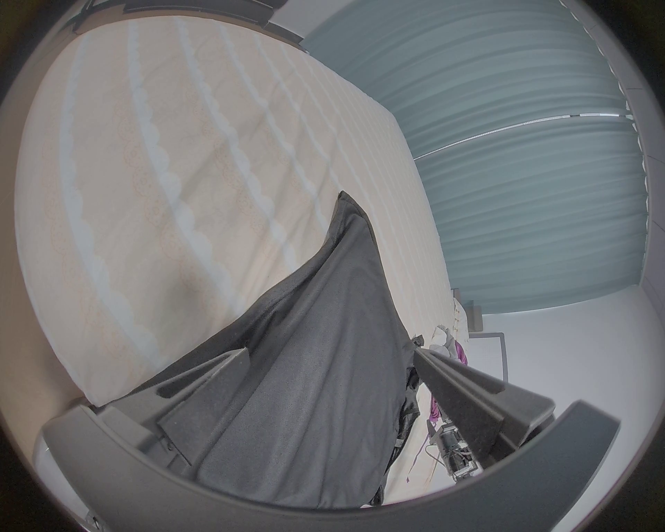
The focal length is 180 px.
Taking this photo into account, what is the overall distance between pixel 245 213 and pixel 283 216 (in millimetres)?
43

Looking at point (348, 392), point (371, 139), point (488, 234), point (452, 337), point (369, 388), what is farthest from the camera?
point (488, 234)

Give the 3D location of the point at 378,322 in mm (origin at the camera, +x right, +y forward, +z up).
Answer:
(82, 303, -100)

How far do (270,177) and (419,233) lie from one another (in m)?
0.63

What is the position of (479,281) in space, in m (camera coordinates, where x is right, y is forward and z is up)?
(1.449, 1.455, -0.152)

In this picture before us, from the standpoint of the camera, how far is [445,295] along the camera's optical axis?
101.6 centimetres

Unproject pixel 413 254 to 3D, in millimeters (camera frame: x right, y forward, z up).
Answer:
(253, 533, 35)

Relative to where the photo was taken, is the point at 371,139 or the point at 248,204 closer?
the point at 248,204

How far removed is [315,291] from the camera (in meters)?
0.17

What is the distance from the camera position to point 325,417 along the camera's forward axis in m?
0.18

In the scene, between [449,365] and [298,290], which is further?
[298,290]

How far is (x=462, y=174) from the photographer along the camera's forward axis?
1.11 m

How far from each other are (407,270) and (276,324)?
0.40m

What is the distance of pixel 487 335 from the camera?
1282 millimetres

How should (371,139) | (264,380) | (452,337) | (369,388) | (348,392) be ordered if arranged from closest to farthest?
(264,380) → (348,392) → (369,388) → (371,139) → (452,337)

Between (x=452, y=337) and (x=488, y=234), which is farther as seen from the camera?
(x=488, y=234)

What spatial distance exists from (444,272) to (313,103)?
1.18 m

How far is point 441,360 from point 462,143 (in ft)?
5.30

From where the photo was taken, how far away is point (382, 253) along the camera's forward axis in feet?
1.18

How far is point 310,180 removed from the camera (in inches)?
8.93

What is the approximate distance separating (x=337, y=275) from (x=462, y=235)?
5.260 ft

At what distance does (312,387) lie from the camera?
177 mm

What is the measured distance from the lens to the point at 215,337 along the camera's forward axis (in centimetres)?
11.8
